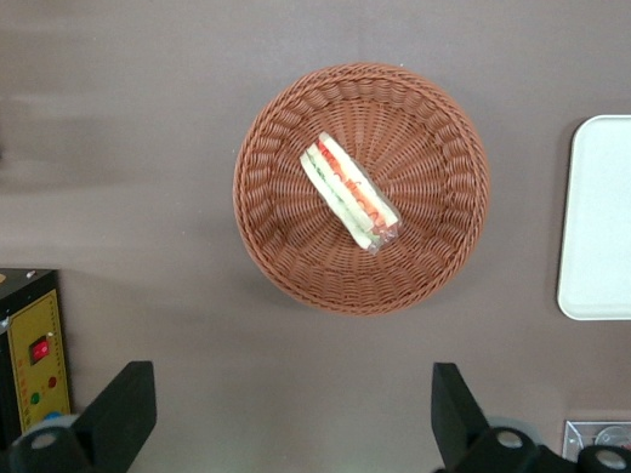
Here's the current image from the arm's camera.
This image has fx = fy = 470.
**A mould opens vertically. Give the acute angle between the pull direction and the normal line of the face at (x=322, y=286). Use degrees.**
56 degrees

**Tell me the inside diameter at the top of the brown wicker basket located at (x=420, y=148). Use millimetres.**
274mm

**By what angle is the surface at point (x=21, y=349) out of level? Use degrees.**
89 degrees

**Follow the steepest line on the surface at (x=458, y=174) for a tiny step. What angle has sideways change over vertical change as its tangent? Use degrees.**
31 degrees

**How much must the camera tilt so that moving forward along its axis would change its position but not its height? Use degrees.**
75 degrees

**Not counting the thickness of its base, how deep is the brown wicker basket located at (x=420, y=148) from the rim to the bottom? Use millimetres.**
45mm

